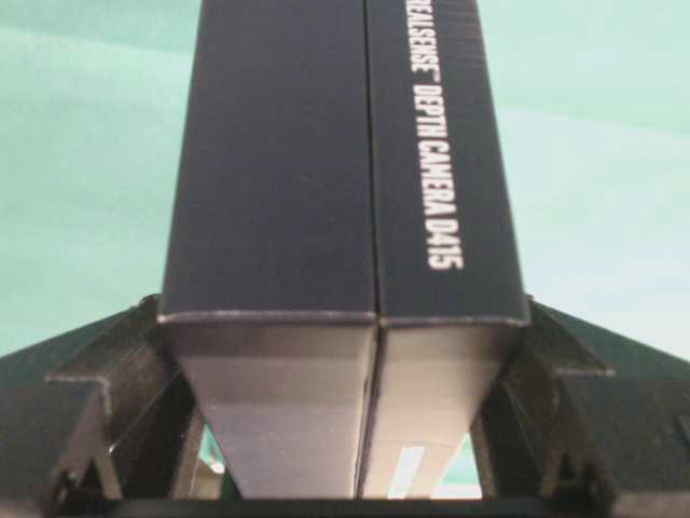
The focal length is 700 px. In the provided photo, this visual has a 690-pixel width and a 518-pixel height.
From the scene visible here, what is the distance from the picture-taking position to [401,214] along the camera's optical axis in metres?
0.095

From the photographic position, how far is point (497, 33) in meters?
0.299

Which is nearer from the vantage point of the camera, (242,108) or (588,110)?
(242,108)

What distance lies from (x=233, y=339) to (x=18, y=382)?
0.028 meters

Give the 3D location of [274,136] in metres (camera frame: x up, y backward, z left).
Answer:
(0.019, -0.100, 0.010)

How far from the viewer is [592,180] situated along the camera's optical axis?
1.085 ft

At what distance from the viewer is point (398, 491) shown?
0.153 meters

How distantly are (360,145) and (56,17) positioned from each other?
0.248m

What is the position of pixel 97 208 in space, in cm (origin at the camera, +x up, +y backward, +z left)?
(2.9, -33.8, 11.8)

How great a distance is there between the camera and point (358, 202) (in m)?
0.095

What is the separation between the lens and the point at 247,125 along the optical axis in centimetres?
10.1

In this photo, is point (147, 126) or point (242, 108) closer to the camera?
point (242, 108)

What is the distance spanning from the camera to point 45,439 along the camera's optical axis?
0.079 meters

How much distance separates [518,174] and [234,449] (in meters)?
0.236

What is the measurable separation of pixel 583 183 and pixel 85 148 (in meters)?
0.234

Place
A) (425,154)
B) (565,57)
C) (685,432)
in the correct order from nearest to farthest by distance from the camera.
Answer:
(685,432) → (425,154) → (565,57)

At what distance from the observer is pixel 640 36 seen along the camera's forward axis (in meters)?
0.300
